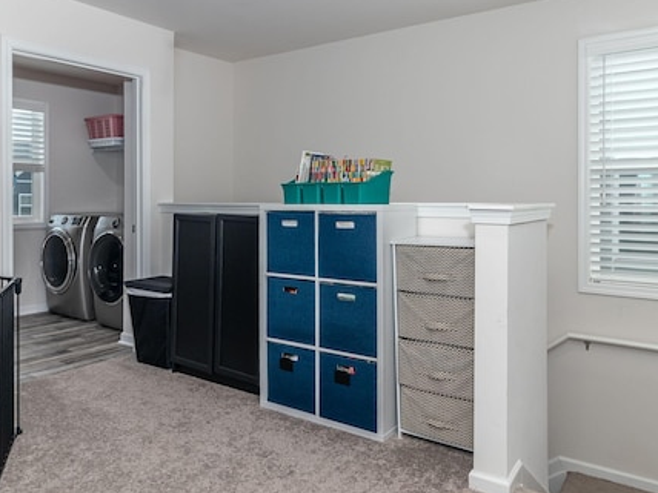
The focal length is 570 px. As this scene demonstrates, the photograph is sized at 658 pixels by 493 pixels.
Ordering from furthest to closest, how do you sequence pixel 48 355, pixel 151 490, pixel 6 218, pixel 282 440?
pixel 48 355 > pixel 6 218 > pixel 282 440 > pixel 151 490

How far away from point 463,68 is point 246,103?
214 cm

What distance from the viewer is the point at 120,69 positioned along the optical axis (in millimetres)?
3981

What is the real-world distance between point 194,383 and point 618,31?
10.9 feet

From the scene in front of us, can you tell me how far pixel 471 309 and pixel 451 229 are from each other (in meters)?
0.52

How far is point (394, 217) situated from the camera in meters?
2.82

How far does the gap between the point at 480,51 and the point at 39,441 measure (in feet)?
11.5

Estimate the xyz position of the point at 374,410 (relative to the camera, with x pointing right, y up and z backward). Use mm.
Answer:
(213, -776, -2758)

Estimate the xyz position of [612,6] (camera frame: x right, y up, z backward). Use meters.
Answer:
(1.69, 1.43, -3.40)

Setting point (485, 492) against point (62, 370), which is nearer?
point (485, 492)

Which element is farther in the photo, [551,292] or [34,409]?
[551,292]

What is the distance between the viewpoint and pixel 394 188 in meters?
4.37

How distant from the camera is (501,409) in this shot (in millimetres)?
2349

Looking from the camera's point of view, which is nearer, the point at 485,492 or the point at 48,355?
the point at 485,492

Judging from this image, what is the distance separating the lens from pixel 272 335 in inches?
122

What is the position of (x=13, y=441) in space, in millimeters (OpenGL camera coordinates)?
(-1460, -900, -2656)

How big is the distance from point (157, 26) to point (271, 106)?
124 cm

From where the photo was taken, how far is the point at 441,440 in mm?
2722

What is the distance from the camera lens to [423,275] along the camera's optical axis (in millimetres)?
2720

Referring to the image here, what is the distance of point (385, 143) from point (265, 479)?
274cm

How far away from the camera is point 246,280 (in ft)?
11.1

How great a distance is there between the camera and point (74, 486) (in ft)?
7.61

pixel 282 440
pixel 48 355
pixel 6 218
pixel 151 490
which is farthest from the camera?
pixel 48 355
